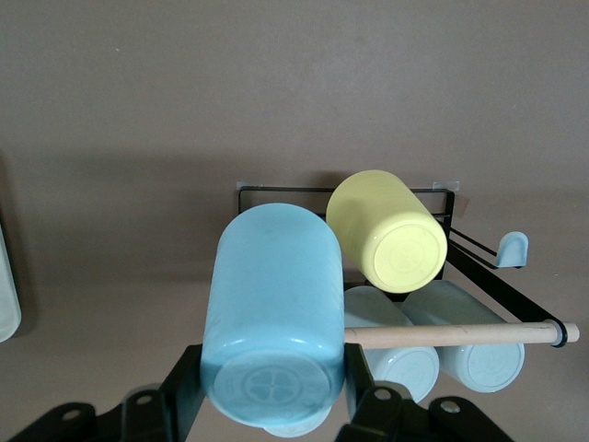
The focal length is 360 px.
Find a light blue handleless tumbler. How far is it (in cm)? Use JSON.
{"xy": [272, 363], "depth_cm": 12.9}
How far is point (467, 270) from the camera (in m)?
0.333
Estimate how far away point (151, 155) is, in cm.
34.5
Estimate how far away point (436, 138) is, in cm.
37.0
